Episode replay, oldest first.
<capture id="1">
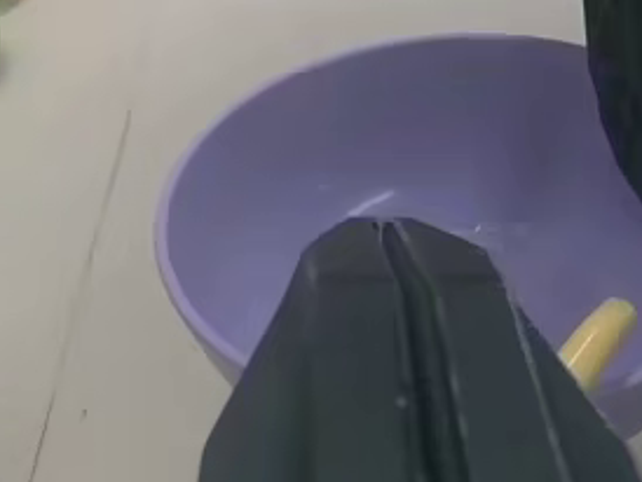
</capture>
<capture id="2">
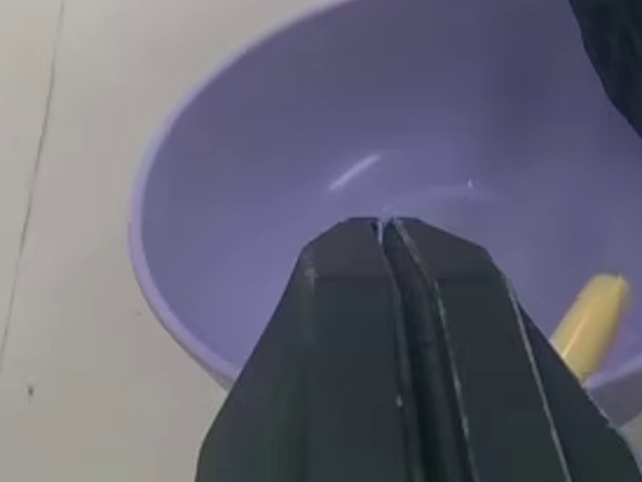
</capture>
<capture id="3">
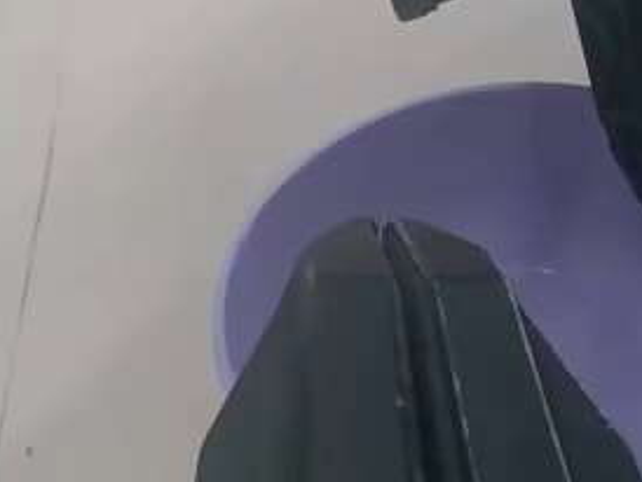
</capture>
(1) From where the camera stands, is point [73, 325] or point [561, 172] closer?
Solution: point [561, 172]
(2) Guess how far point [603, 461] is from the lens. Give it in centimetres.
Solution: 6.3 centimetres
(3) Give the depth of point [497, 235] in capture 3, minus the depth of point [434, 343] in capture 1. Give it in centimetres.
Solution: 19.5 centimetres
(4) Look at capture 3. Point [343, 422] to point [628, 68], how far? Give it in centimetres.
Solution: 18.1 centimetres
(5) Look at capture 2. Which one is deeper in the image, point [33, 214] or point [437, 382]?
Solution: point [33, 214]
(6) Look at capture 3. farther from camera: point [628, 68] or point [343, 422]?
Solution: point [628, 68]
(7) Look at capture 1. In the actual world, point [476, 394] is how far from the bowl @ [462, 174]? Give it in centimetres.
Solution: 20.7 centimetres
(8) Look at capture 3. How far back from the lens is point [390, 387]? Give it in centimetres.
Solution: 6.6 centimetres
